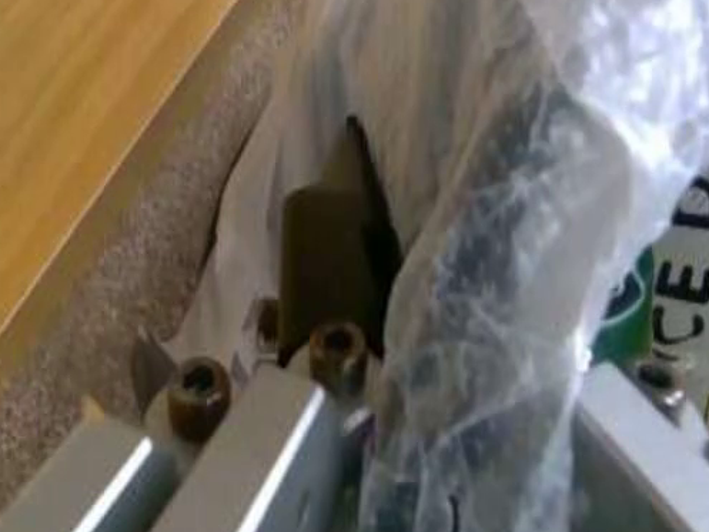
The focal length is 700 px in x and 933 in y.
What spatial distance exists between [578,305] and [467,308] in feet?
0.048

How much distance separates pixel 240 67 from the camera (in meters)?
0.362

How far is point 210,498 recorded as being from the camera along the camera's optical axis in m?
0.081

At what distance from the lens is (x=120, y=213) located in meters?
0.300

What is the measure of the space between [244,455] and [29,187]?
17.7 centimetres

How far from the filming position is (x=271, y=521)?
8.2cm

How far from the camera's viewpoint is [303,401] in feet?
0.308

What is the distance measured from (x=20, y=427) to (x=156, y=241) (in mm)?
87

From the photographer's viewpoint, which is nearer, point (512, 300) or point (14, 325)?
point (512, 300)

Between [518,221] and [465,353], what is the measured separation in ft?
0.050

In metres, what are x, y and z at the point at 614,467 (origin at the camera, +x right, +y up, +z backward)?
(0.031, -0.018, -0.088)

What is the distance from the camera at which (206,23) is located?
0.261m

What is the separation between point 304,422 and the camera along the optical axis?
9.1cm

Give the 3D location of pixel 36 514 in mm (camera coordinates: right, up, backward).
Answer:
(-35, -21, -77)

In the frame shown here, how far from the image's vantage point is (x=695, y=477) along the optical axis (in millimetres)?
83
